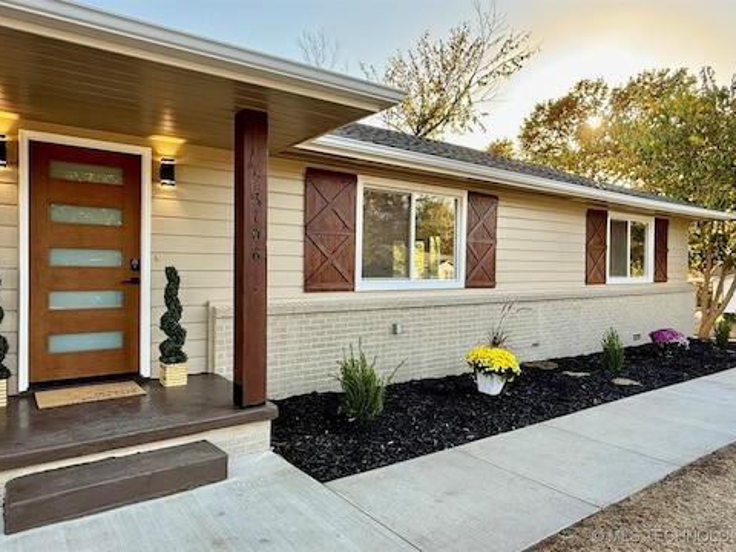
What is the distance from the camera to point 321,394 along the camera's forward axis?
5219mm

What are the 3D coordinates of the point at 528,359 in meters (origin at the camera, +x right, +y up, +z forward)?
(2.45, -1.29, 7.67)

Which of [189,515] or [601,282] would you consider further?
[601,282]

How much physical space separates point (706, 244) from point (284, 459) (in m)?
12.3

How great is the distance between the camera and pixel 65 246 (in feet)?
12.9

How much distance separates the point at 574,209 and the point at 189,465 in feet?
24.8

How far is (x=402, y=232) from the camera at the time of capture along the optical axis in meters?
6.24

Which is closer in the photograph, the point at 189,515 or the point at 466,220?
the point at 189,515

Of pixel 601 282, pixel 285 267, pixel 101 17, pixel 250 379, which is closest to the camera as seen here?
pixel 101 17

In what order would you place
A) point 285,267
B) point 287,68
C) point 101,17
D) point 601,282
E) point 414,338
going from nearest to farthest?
1. point 101,17
2. point 287,68
3. point 285,267
4. point 414,338
5. point 601,282

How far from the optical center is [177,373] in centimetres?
410

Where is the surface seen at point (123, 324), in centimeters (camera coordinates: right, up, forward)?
(-222, -44, 424)

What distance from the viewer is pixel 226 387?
410 centimetres

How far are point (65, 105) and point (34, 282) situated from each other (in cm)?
146

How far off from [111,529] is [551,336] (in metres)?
7.01

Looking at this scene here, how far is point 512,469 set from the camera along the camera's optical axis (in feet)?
11.8

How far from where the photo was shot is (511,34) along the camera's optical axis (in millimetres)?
16521

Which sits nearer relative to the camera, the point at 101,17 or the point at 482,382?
the point at 101,17

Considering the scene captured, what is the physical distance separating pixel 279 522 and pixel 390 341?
3422 mm

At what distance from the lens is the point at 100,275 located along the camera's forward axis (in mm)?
4116

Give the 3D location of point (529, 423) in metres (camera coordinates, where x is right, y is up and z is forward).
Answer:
(1.54, -1.42, 4.76)

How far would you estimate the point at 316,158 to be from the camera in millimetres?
5204

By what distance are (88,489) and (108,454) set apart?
1.23ft
